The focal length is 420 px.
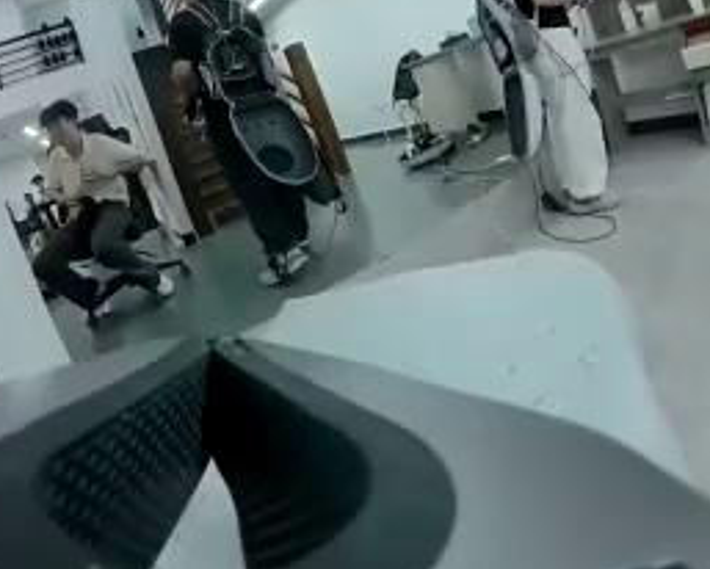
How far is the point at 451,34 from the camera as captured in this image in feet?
11.431

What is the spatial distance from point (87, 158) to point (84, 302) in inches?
32.37

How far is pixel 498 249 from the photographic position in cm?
219.9

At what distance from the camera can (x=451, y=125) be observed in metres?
3.589

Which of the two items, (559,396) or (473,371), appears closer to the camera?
(559,396)

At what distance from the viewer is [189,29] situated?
1528 mm

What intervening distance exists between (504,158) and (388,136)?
2.611 meters

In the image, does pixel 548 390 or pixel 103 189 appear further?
pixel 103 189

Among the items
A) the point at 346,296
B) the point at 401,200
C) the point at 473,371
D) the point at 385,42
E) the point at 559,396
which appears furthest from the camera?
the point at 385,42

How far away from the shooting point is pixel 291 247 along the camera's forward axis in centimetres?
200.3

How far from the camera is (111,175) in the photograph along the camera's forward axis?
76.43 inches

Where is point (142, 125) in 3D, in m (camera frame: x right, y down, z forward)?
(-1.617, -1.174, 2.770)

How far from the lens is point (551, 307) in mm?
568

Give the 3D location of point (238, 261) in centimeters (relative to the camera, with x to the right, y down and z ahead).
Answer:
(-68.6, -12.3, 250.2)

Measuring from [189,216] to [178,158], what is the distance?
1.583 ft

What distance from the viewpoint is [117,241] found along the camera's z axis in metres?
1.852

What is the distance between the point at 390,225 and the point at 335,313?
1548 millimetres

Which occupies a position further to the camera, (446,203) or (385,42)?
(385,42)

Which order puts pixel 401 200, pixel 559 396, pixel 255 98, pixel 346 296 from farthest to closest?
pixel 401 200 > pixel 255 98 > pixel 346 296 > pixel 559 396

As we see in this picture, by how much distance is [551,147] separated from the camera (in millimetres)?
2160

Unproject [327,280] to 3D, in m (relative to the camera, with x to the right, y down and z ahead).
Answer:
(-0.116, -0.016, 1.863)

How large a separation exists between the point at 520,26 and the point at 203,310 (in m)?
2.011

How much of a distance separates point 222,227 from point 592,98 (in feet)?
8.878
